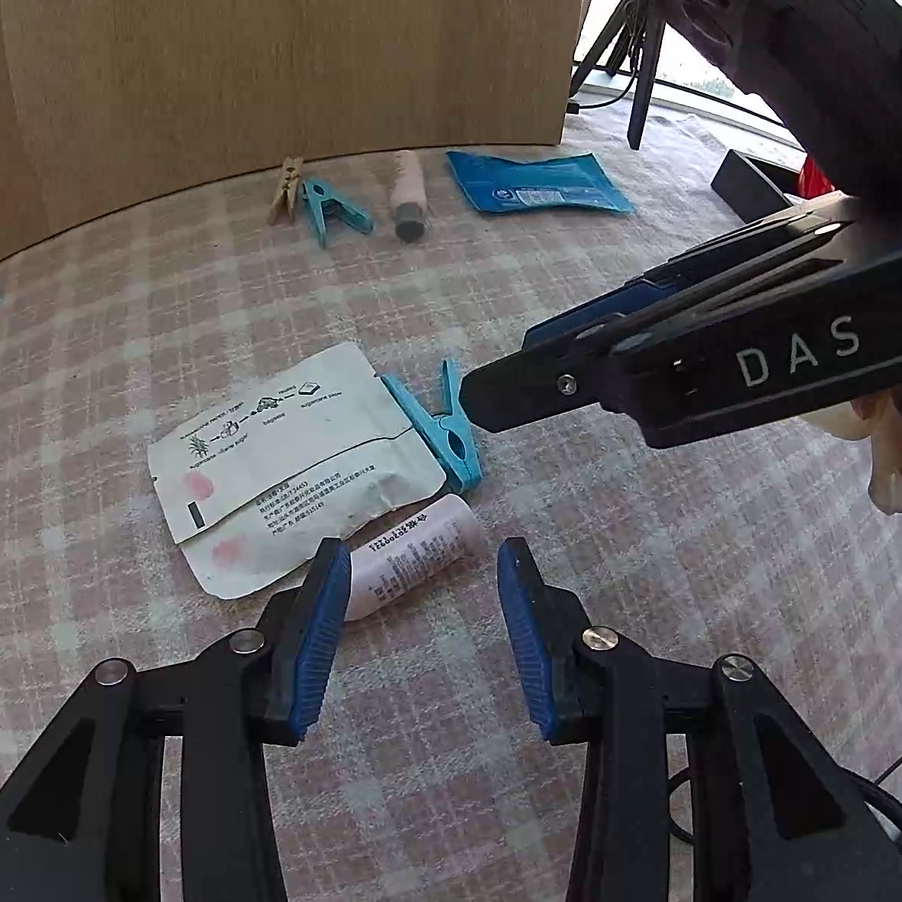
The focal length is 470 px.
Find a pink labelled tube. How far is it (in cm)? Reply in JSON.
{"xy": [412, 566], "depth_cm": 13.9}
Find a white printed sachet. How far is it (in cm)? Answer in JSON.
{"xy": [290, 459], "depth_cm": 15.6}
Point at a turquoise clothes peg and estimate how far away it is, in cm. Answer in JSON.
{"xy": [446, 429], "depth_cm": 17.0}
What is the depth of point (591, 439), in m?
0.190
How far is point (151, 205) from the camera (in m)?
0.233
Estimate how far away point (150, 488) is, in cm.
15.5
